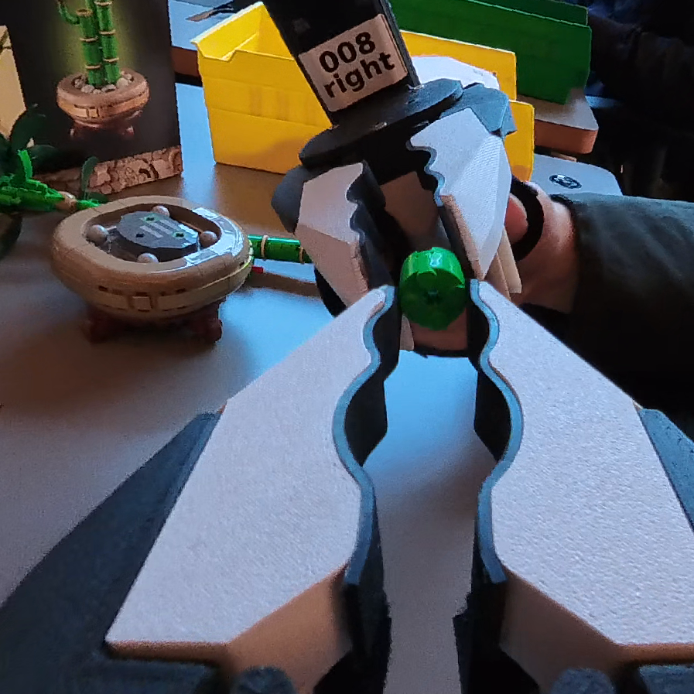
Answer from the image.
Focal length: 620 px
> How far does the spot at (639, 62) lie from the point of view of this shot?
It's roughly 37.0 inches from the lens.
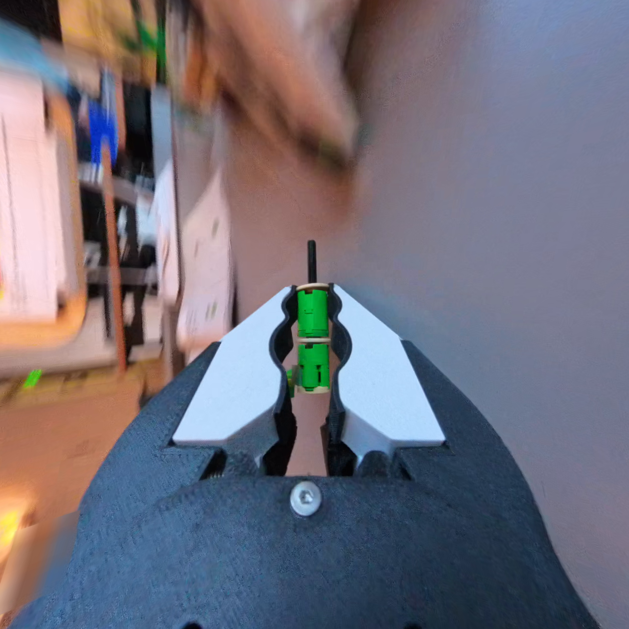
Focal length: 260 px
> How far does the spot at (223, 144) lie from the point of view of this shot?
It's roughly 10.5 inches from the lens.
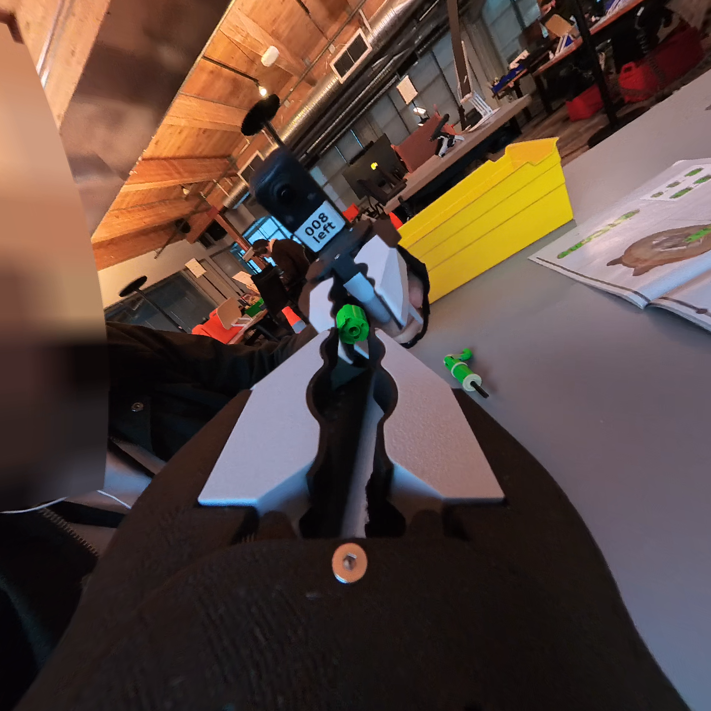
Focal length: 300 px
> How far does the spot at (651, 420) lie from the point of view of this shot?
It's roughly 6.7 inches from the lens.
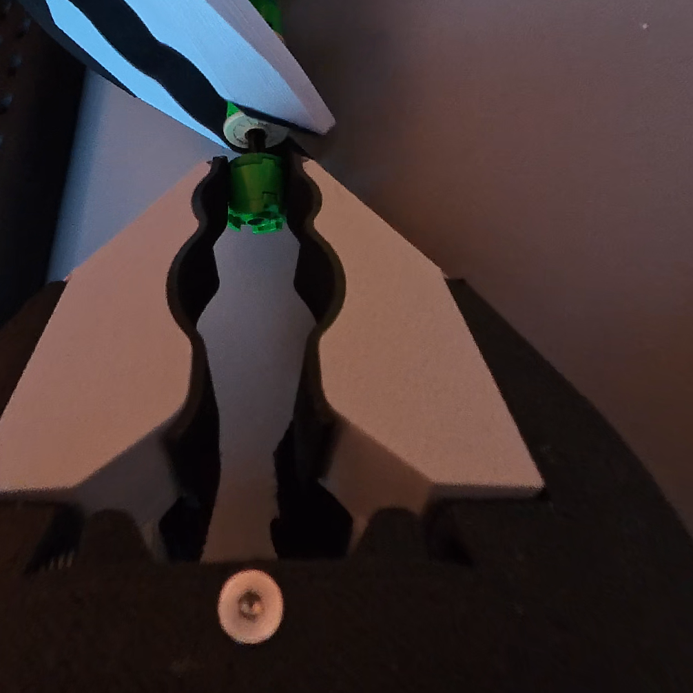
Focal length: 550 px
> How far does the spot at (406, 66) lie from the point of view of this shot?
It's roughly 5.9 inches from the lens.
